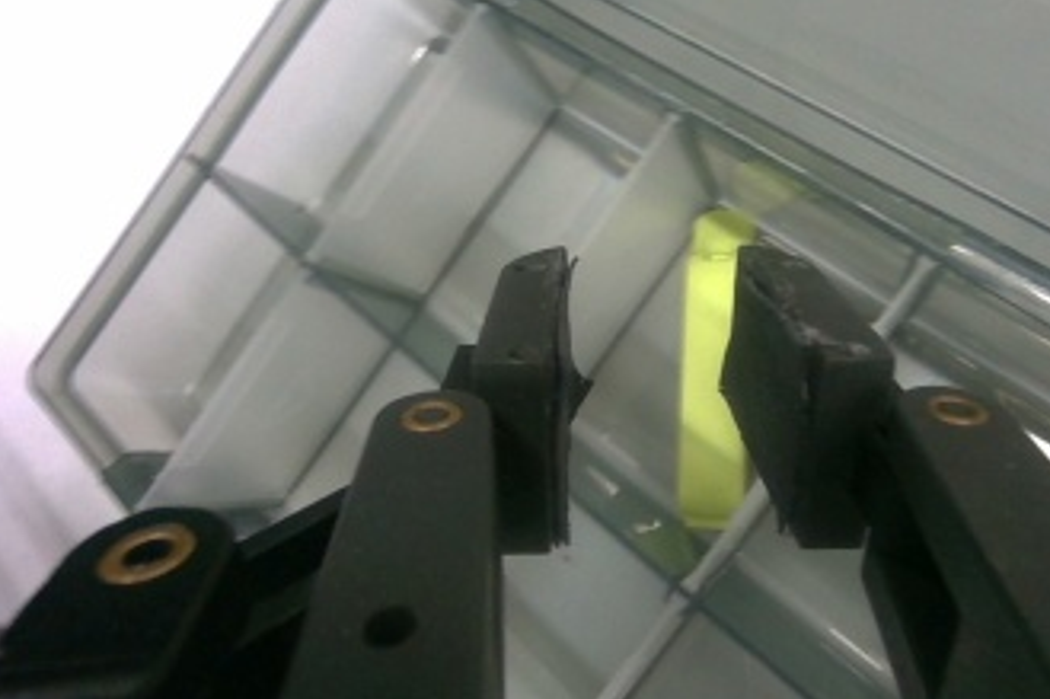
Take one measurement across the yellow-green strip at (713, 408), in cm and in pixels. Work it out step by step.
Actual size ≈ 6.5 cm
Edge pixels: (713, 218), (713, 528)
Size in pixels = 528 − 218 = 310 px
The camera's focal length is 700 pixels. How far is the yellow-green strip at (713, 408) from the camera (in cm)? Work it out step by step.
Depth = focal length × actual size ÷ size in pixels = 700 × 6.5 ÷ 310 = 14.7 cm
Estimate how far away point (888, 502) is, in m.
0.075
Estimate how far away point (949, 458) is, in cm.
6.6
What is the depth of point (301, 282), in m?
0.141
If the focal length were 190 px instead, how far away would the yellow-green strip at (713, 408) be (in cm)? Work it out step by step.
Depth = focal length × actual size ÷ size in pixels = 190 × 6.5 ÷ 310 = 4.0 cm
